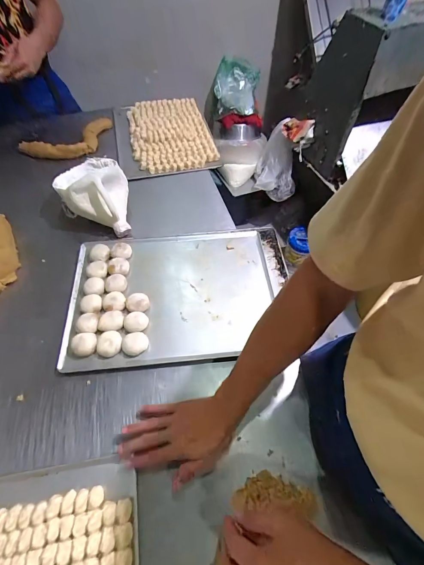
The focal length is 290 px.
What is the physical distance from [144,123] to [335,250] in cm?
102.7

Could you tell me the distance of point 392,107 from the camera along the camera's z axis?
4.004 feet

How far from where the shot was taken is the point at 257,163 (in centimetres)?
161.7

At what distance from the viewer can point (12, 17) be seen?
37.72 inches

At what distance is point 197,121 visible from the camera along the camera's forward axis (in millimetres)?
1118

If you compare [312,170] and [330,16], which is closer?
[330,16]

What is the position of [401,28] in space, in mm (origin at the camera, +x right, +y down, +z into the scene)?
(632, -852, 972)

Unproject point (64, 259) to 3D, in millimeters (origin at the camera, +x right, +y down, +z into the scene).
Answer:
(-390, -61, 768)

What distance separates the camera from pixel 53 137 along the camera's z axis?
128.3 cm

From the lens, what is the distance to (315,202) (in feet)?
5.58

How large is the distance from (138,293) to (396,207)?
0.53 meters

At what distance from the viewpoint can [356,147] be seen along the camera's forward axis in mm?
1302

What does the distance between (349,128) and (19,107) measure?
50.70 inches

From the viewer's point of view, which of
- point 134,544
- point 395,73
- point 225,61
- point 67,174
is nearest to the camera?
point 134,544

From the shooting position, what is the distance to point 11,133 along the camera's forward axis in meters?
1.22

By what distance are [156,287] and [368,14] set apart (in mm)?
1138

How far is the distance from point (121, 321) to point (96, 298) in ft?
0.28

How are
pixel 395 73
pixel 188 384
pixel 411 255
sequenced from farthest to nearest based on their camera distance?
pixel 395 73 > pixel 188 384 > pixel 411 255

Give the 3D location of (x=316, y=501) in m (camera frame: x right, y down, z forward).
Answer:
(0.164, 0.345, 0.457)

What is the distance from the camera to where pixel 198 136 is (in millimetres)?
1078

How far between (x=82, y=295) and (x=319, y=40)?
1.40 meters

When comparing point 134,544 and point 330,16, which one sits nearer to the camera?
point 134,544

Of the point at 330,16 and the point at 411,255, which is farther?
the point at 330,16
